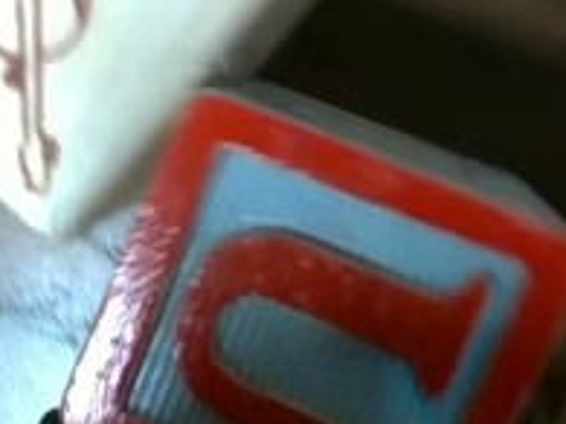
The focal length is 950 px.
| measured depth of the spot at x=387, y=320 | 7 centimeters |
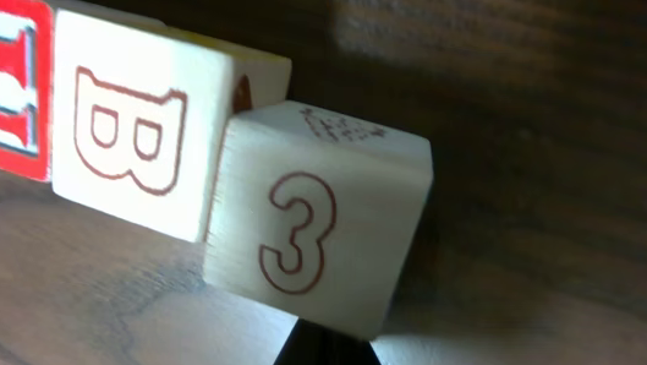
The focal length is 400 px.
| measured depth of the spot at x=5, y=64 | 6 centimeters |
